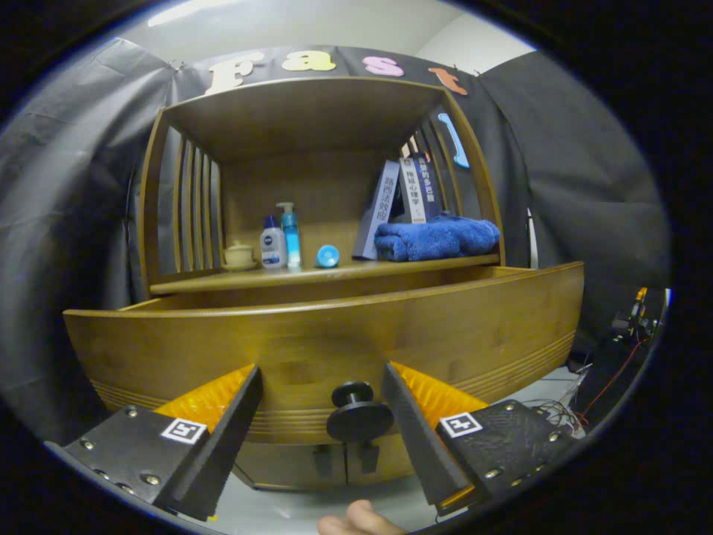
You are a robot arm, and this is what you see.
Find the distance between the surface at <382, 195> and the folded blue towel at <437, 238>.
Around 229 mm.
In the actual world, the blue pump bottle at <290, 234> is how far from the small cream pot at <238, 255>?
Around 134 mm.
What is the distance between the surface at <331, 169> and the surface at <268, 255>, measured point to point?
Around 325 mm.
